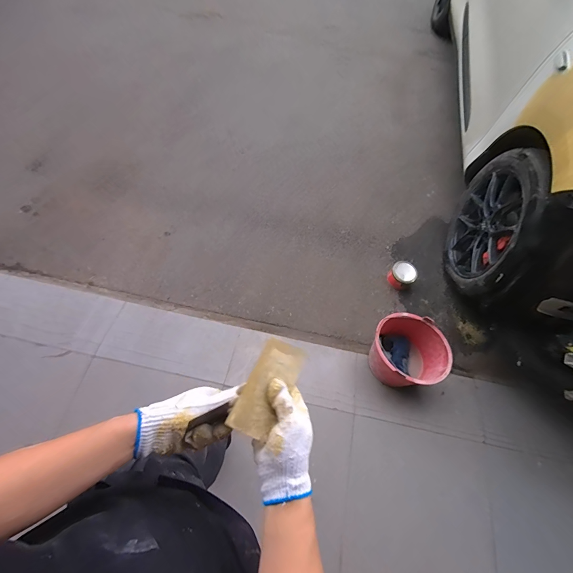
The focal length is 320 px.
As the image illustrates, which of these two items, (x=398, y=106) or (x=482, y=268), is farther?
(x=398, y=106)

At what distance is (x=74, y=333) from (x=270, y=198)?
1.218 meters

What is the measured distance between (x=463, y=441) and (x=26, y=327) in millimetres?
1940

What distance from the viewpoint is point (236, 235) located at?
68.20 inches

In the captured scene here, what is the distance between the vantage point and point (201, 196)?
1850mm

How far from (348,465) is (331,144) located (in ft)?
5.894

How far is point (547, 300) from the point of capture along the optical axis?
118.9 centimetres

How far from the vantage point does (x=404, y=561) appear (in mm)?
1155

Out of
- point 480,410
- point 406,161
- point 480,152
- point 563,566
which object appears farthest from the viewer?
point 406,161

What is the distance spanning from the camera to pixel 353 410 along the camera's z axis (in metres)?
1.342

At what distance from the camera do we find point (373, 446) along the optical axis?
4.261 feet

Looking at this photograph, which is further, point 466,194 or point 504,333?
point 466,194

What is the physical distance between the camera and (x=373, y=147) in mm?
2098

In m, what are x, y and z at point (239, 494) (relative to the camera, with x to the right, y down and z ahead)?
(-0.161, 0.719, 1.094)

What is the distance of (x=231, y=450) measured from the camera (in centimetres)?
117.2

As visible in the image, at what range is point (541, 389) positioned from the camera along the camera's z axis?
1300 mm

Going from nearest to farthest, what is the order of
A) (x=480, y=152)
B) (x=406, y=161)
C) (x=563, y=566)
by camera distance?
(x=563, y=566), (x=480, y=152), (x=406, y=161)

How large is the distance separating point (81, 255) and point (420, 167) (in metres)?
2.070

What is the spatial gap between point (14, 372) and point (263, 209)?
4.517ft

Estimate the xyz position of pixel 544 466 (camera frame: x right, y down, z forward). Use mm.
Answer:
(989, 689, 1215)

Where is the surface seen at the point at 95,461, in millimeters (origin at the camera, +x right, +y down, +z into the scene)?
(-233, 214, 388)

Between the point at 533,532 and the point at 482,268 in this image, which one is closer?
the point at 533,532

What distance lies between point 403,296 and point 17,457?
62.64 inches
